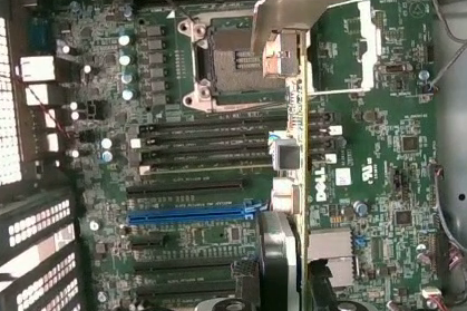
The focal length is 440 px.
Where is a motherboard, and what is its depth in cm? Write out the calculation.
Pixel: (178, 126)
Opposite edges: (68, 140), (434, 121)
Size in the image = √((434 − 68)² + (140 − 121)²) = 366 px
Real size ≈ 28.5 cm
Depth = focal length × real size ÷ size in the image = 440 × 28.5 ÷ 366 = 34.3 cm
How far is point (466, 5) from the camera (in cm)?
35.2
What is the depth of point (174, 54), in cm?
33.8
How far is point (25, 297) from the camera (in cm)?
26.5
